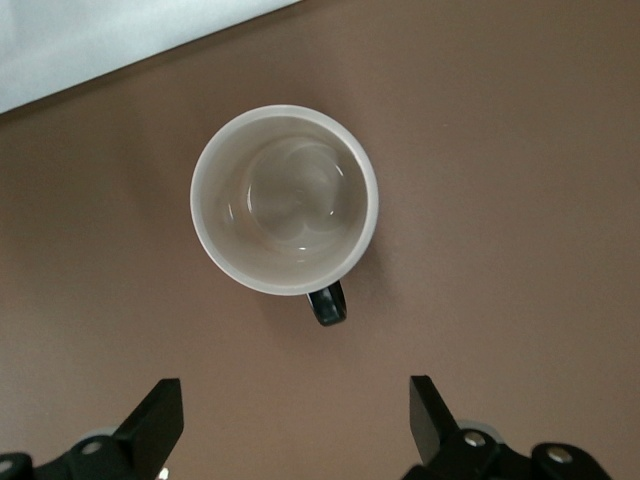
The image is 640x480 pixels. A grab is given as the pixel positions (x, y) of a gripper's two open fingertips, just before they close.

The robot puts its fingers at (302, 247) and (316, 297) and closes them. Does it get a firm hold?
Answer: Yes

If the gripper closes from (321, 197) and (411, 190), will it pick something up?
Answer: Yes

